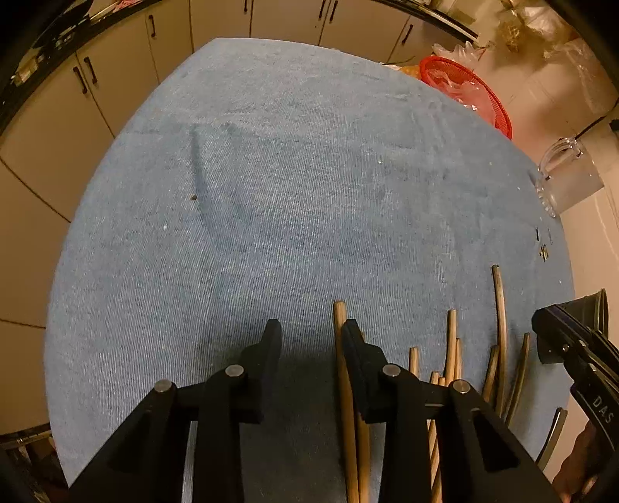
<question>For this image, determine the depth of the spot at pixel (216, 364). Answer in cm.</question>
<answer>Close to 11.4 cm.</answer>
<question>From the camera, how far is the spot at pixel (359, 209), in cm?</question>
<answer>Its depth is about 15.7 cm.</answer>
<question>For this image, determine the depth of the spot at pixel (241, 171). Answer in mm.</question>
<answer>Roughly 147 mm.</answer>
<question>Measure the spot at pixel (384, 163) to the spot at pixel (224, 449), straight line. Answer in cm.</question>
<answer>Looks like 20.3 cm.</answer>
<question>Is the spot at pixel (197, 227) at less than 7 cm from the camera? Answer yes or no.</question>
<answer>No.</answer>
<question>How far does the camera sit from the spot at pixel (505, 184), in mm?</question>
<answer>Looks like 223 mm.</answer>
